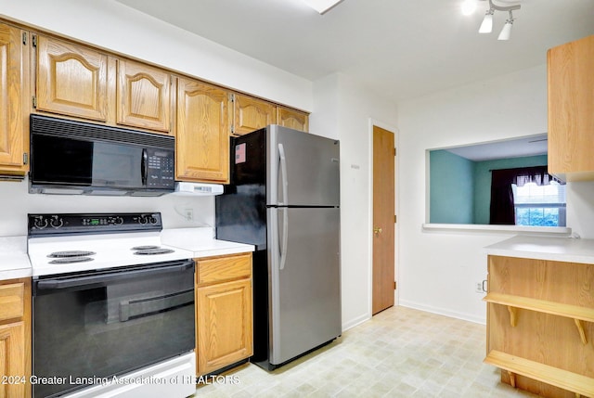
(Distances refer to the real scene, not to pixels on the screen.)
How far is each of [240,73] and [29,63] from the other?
4.50ft

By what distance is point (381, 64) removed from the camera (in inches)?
108

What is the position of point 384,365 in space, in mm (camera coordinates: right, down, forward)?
(659, 1249, 2287)

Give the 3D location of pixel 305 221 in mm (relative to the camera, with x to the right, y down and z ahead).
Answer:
(69, 173, 2367)

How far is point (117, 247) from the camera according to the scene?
2105 millimetres

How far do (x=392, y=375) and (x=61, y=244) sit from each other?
236cm

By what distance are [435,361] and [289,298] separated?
124cm

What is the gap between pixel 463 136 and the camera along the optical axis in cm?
327

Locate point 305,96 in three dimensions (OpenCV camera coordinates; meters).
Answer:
(0.09, -1.04, 3.10)

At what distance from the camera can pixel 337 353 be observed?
97.9 inches

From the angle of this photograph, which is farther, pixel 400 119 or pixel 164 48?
pixel 400 119

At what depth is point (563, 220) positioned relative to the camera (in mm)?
3066

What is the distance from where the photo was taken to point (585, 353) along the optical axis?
1764 millimetres

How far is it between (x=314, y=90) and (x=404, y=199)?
1708 millimetres

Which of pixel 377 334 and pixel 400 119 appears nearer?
pixel 377 334

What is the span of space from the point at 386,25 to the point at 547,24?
112 cm

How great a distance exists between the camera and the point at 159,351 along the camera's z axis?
5.91ft

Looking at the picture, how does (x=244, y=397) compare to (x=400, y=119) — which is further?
(x=400, y=119)

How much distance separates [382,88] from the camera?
3.31 m

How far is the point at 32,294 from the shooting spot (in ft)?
4.70

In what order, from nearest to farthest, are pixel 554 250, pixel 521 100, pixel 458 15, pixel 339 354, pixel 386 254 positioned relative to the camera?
pixel 554 250
pixel 458 15
pixel 339 354
pixel 521 100
pixel 386 254

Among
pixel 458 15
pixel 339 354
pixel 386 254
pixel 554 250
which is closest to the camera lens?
pixel 554 250

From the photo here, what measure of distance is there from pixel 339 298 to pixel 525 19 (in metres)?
2.48
